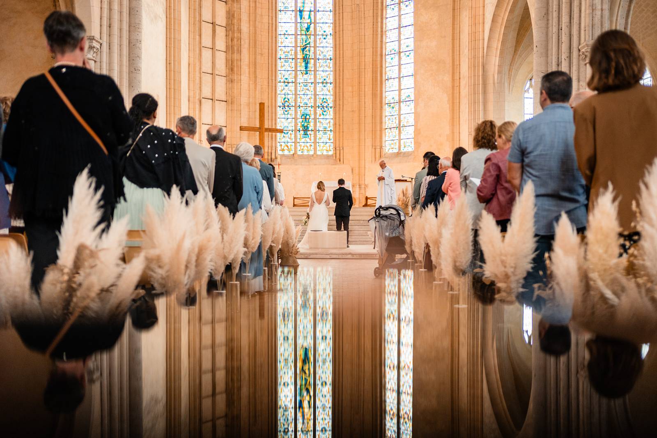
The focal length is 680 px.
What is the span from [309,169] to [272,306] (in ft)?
62.4

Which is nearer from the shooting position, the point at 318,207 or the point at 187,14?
the point at 318,207

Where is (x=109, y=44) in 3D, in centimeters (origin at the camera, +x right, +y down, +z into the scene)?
(-354, -283, 1099)

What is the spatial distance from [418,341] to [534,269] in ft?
5.54

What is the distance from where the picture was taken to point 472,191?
5199 millimetres

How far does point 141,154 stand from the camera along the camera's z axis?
13.8 feet

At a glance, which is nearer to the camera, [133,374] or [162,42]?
[133,374]

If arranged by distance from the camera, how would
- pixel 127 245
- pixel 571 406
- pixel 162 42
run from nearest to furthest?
pixel 571 406, pixel 127 245, pixel 162 42

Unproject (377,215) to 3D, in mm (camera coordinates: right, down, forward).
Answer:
(534, -42, 7312)

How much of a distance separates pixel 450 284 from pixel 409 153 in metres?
17.3

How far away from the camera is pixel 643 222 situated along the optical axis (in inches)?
87.6

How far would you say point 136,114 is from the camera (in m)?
4.33

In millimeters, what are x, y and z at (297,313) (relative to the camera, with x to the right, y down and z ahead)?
(-128, 397, 2846)

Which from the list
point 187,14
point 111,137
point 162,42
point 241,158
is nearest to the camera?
point 111,137

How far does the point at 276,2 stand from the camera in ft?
71.9

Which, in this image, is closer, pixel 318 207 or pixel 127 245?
pixel 127 245

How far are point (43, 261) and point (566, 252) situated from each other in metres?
2.08

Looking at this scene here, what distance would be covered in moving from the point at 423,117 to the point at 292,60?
16.6 feet

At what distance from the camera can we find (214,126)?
5.62 m

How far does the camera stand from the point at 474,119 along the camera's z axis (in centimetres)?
1686

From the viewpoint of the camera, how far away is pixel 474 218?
5152mm

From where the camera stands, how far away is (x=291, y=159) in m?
22.2

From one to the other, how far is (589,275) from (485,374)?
0.91m
